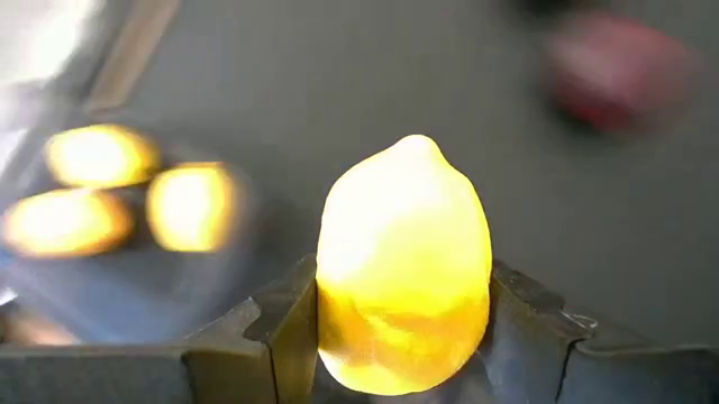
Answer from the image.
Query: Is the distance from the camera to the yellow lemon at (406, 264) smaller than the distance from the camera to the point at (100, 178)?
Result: Yes.
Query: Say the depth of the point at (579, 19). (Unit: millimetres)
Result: 291 millimetres.
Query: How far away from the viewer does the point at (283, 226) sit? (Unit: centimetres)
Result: 31.0 centimetres.
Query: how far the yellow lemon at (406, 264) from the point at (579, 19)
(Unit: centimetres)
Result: 31.4 centimetres.
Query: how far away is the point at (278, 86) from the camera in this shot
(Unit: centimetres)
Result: 32.3 centimetres.
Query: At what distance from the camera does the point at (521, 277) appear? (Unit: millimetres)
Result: 87 millimetres.
